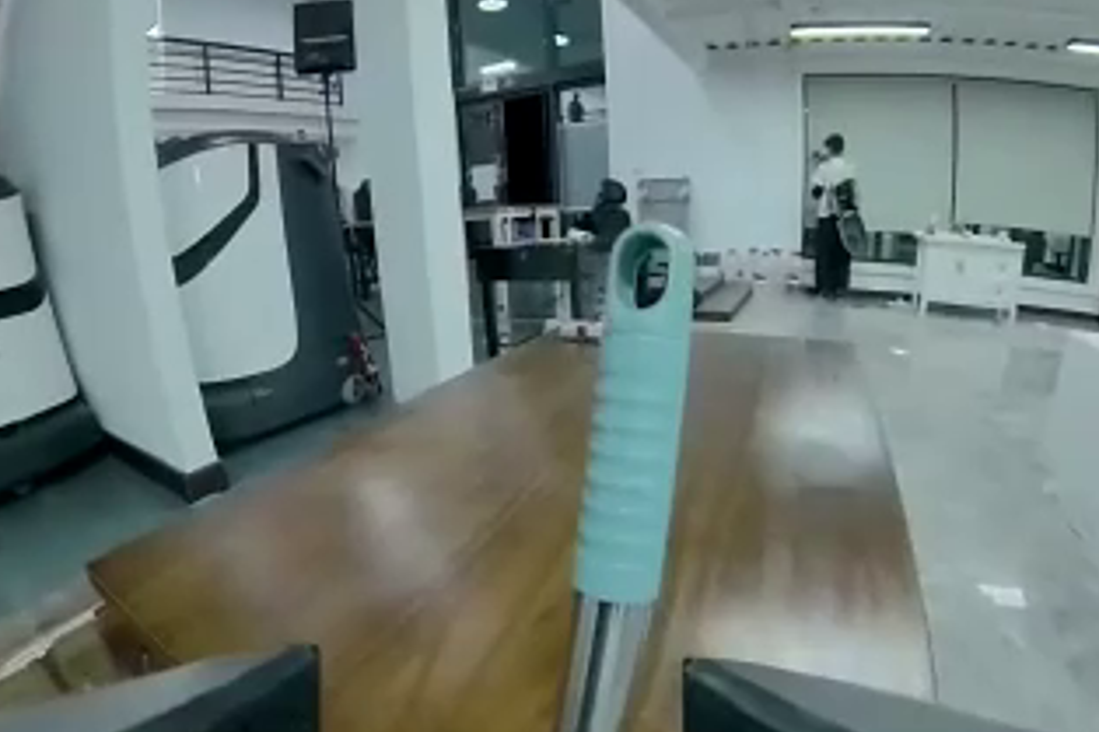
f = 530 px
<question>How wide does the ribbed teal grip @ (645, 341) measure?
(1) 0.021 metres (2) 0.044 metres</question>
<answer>1</answer>
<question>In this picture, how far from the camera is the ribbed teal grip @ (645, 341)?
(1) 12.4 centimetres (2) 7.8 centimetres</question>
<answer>1</answer>
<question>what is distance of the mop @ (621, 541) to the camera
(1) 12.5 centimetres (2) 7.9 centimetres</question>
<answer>1</answer>
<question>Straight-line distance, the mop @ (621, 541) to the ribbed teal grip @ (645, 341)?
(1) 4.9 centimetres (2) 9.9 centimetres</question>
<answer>1</answer>
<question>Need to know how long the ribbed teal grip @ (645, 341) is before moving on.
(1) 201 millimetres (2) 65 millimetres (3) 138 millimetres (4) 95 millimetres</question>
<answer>4</answer>
